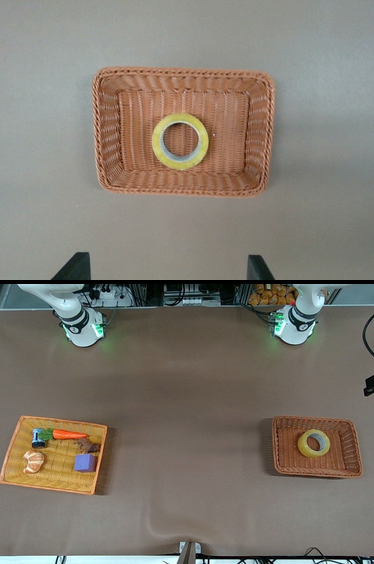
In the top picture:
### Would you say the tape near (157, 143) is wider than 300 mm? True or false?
false

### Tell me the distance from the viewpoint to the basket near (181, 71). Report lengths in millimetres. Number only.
497

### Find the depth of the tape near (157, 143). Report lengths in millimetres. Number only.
541

